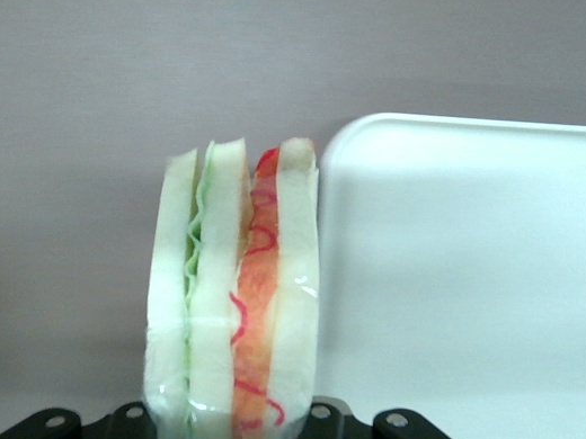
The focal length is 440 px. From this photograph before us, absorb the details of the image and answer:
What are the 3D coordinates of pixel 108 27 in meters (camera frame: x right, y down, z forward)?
(-0.099, -0.103, 0.232)

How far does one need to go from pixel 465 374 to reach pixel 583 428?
95mm

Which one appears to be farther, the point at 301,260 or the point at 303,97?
the point at 303,97

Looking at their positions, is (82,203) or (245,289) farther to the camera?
(82,203)

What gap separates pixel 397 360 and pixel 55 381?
22.1 centimetres

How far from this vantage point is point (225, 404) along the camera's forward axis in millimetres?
105

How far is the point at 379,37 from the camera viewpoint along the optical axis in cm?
24.1

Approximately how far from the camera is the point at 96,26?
0.232 metres

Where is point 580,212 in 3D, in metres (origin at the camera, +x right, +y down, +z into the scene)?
(0.171, -0.004, 0.267)

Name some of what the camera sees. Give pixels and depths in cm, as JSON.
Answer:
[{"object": "sandwich", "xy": [233, 343], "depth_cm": 11.2}]

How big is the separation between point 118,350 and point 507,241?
0.819 ft

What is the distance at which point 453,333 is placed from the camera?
0.909 ft

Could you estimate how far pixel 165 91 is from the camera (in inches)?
9.46

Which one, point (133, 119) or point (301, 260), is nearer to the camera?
point (301, 260)

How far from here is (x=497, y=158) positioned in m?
0.256

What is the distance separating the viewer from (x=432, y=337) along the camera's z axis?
27.7 centimetres

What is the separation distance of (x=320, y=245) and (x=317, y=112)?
0.077m

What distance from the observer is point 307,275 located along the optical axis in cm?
12.2
